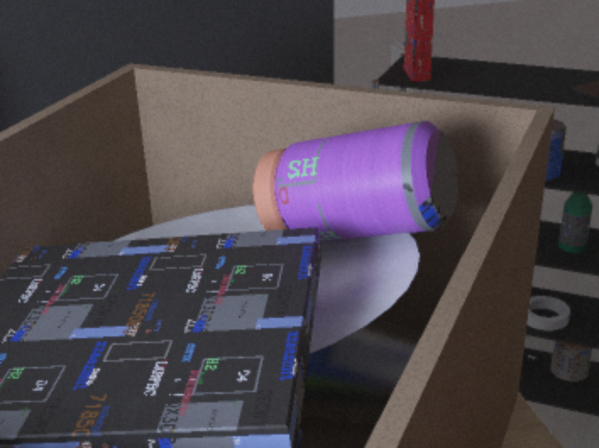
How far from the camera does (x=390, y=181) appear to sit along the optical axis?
472 millimetres

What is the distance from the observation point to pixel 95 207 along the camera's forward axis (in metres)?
0.610

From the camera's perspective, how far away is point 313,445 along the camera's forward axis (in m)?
0.588

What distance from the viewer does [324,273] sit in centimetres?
50.7

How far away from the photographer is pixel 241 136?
62.1 cm

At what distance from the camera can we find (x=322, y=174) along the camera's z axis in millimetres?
493

